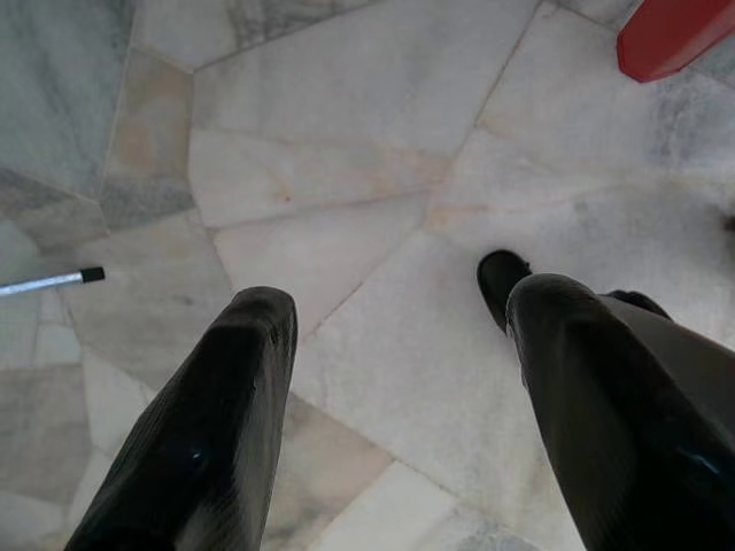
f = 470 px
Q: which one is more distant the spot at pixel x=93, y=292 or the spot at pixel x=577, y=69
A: The spot at pixel x=93, y=292.
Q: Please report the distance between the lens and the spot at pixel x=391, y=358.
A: 66.2 centimeters.
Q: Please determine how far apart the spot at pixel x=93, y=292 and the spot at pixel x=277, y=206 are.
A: 35.2 centimeters.
